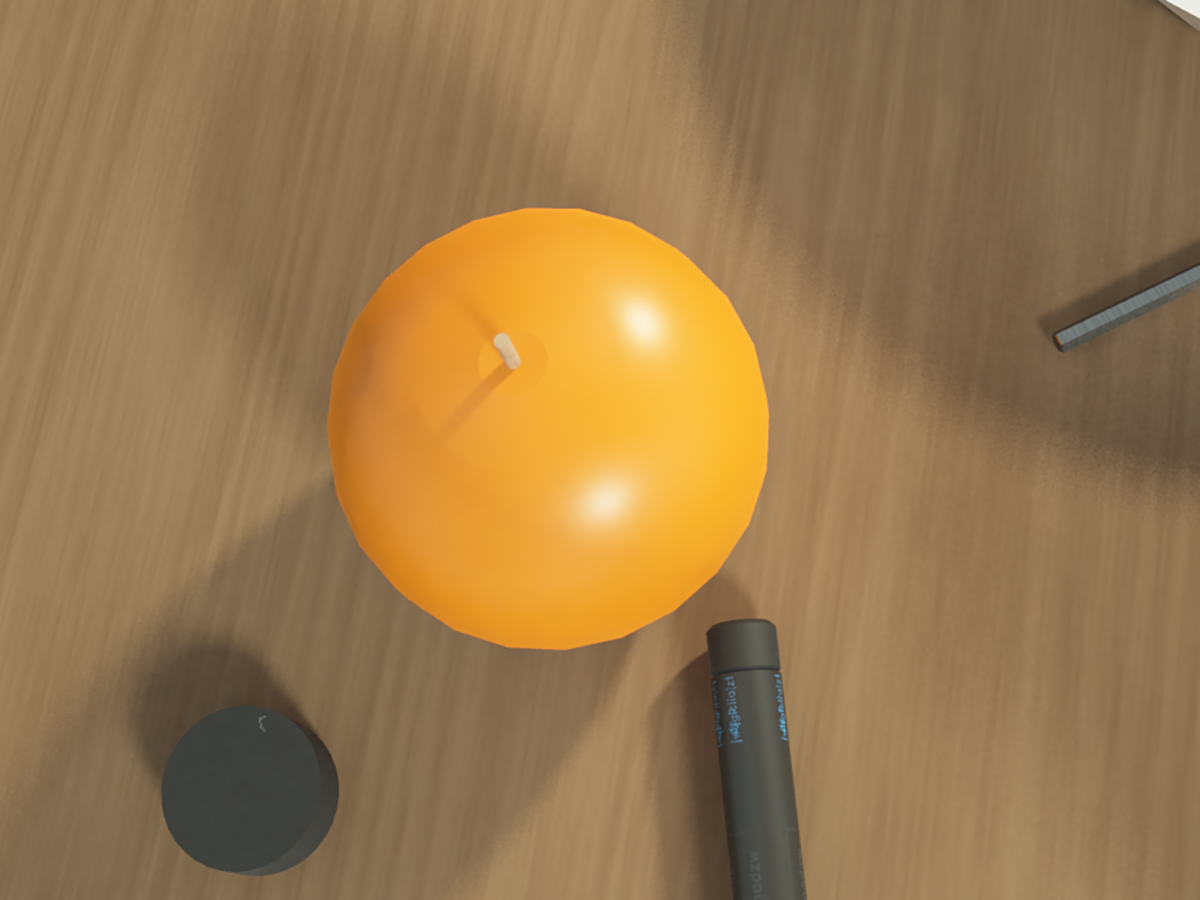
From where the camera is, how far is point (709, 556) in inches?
12.28

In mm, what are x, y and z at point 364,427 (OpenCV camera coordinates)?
(-40, -4, 305)

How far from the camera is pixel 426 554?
0.992 ft

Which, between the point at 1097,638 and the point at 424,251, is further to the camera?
the point at 1097,638

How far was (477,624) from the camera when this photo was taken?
12.32 inches

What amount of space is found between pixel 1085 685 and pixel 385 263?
0.169 meters

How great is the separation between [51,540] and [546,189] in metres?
0.129

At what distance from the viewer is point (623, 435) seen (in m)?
0.293

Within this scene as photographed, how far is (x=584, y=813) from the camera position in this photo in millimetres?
346

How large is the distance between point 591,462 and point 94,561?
0.442 ft

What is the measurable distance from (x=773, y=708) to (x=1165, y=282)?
0.384 ft

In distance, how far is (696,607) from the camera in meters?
0.354

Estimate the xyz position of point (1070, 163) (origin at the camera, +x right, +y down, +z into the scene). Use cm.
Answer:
(9.8, -6.0, 37.1)

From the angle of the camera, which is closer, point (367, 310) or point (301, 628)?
point (367, 310)

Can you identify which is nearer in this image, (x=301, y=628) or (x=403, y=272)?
(x=403, y=272)

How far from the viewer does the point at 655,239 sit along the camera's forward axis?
1.050ft

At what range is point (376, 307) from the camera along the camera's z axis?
31.4 cm
